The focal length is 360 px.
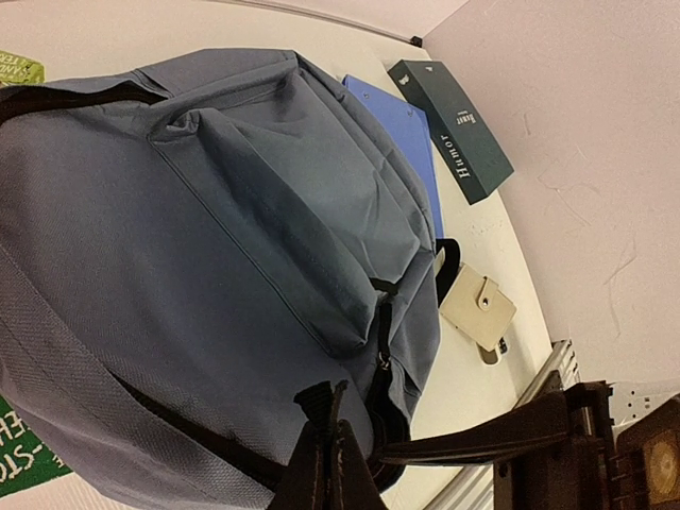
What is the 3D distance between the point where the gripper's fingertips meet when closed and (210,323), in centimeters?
15.1

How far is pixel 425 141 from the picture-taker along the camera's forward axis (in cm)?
53.3

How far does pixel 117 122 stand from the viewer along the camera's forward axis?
0.22 meters

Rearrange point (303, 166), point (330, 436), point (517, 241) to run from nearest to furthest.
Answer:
point (330, 436)
point (303, 166)
point (517, 241)

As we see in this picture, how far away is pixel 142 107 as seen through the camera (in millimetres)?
234

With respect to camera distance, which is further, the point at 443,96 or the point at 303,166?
the point at 443,96

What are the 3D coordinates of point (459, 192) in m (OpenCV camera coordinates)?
(0.214, -0.093, 0.574)

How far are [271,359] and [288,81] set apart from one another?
27.3 cm

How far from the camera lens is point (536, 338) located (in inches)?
23.46

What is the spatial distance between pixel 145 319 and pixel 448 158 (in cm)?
52.3

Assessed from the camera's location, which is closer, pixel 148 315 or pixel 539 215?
pixel 148 315

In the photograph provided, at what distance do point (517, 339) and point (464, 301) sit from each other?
0.671 feet

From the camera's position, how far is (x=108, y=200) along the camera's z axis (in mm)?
200

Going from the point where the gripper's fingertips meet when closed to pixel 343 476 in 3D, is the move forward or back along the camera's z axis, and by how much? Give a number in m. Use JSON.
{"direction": "back", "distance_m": 0.028}

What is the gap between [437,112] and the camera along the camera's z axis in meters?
0.55

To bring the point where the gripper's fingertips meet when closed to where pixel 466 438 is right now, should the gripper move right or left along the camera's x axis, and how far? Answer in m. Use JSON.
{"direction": "right", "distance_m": 0.052}

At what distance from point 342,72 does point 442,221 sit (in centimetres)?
26.7

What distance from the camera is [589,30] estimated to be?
46.5 centimetres

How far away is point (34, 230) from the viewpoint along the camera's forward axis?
6.01 inches

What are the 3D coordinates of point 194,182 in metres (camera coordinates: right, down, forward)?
(-0.105, -0.051, 0.263)

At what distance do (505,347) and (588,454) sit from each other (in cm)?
40.7

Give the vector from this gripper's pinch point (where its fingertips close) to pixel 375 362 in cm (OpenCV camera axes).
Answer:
(3.4, 3.6, 17.3)

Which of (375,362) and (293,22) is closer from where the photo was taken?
(375,362)

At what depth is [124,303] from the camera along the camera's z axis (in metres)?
0.18

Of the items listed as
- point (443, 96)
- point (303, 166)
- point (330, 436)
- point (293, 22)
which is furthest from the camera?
point (443, 96)

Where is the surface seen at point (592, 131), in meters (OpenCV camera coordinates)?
(0.481, -0.216, 0.523)

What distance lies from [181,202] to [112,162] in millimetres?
60
